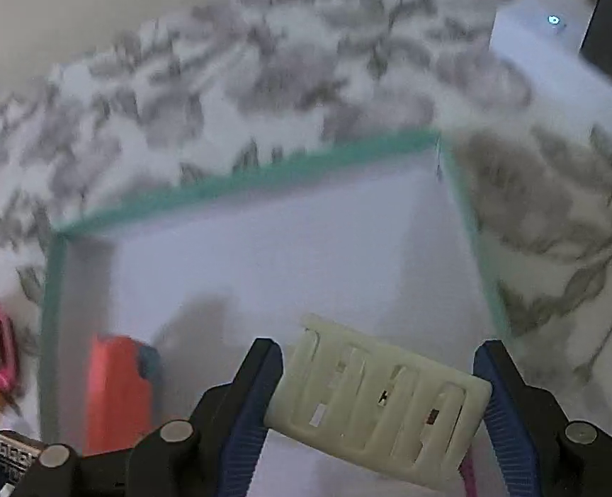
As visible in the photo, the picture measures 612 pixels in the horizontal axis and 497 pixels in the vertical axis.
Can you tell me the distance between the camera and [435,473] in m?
0.090

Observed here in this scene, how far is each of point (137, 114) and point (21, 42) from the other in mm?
238

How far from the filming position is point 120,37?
0.353 meters

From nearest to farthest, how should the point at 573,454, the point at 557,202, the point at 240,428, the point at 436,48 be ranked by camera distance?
the point at 573,454 → the point at 240,428 → the point at 557,202 → the point at 436,48

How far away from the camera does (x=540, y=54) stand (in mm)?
216

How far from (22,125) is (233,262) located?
292 mm

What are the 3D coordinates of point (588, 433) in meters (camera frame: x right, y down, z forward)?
(0.054, 0.038, 0.067)

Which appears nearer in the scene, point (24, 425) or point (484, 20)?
point (24, 425)

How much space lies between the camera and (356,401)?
0.098 metres

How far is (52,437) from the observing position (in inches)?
7.39

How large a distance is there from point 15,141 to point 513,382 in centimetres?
42.8

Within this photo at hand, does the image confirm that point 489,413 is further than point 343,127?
No

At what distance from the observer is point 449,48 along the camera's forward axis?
256 mm

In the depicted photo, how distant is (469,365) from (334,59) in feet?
0.684

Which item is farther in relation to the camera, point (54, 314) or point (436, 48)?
point (436, 48)

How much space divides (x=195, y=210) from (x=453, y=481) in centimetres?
18.8

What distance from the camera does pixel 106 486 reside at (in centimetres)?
6.9

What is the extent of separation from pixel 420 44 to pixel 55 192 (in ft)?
0.927

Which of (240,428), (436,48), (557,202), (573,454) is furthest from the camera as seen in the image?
(436,48)

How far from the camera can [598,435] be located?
6.6cm

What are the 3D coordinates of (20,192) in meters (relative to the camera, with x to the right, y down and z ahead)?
(-0.238, -0.042, 0.303)

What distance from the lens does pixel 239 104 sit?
10.82 inches

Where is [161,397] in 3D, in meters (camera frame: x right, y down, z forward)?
(-0.076, 0.076, 0.207)
